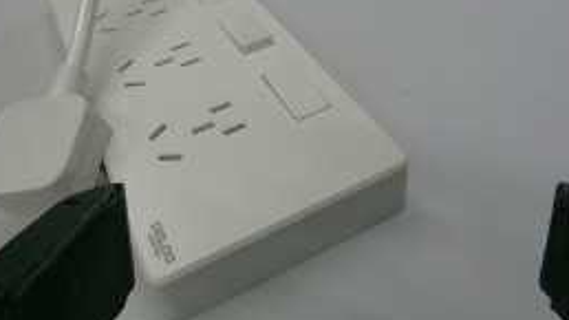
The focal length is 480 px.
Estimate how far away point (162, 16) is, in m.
0.212
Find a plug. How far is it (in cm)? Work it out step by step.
Position in the image: (36, 166)
Endpoints: (19, 212), (65, 96)
Apparent size = √((65 − 19)² + (212 − 96)²) = 125 px
Real size ≈ 3.9 cm
Distance from the camera = focal length × real size ÷ apparent size = 480 × 3.9 ÷ 125 = 15.0 cm
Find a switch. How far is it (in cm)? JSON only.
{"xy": [287, 78], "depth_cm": 17.7}
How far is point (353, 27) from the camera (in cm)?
23.8
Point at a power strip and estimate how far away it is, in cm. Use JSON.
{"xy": [252, 157], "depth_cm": 15.4}
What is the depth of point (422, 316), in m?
0.141
